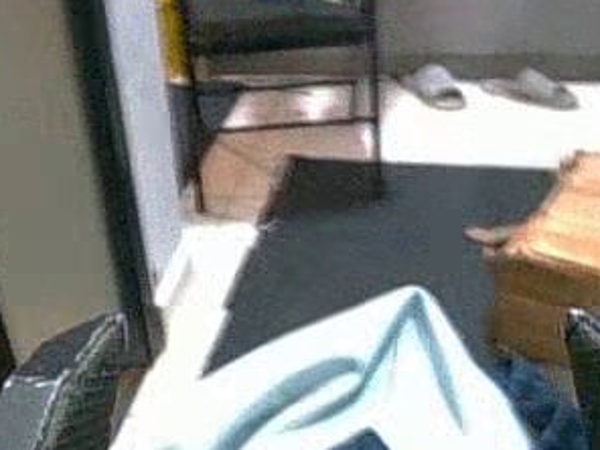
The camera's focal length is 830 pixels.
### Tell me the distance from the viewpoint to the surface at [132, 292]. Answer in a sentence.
The surface at [132, 292] lies at roughly 4.1 feet from the camera.

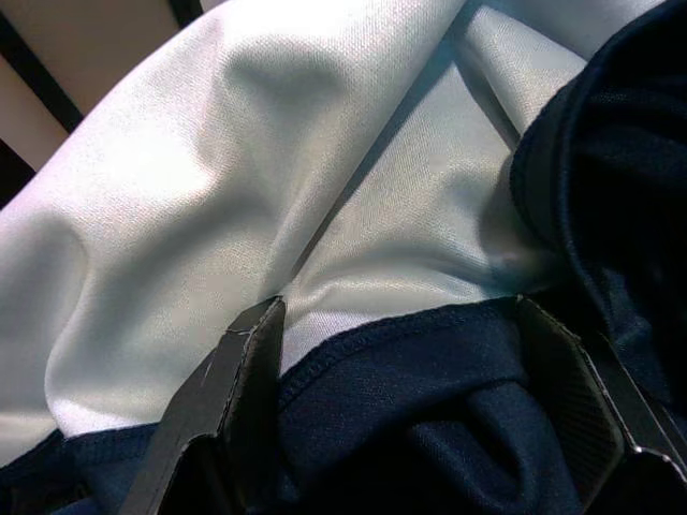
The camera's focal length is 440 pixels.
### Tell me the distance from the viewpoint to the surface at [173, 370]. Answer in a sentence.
The surface at [173, 370] lies at roughly 0.4 feet from the camera.

